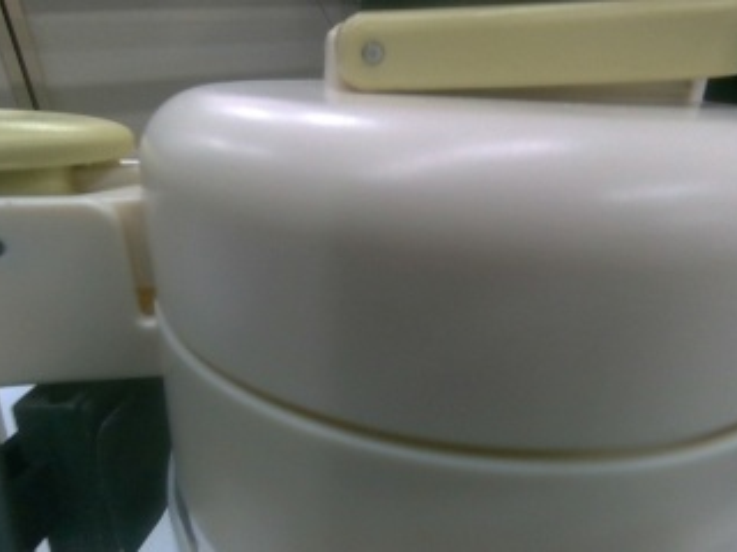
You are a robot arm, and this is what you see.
[request] Which has more distance from the camera: pixel (318,28) or pixel (127,454)?
[reply] Pixel (318,28).
[request] Say whether pixel (245,37) sits closer to the lens than the pale yellow lever at (556,42) does. (yes/no)
[reply] No.
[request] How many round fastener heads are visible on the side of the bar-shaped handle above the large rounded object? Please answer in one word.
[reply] One.
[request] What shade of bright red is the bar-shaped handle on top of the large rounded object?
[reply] The handle is not red; it is pale yellow.
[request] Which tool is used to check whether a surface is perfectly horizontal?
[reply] A spirit level.
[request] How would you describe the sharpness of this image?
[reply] The image is rather soft and blurry, with little fine detail.
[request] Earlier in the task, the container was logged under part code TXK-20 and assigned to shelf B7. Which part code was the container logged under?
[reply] The container was logged under part code TXK-20.
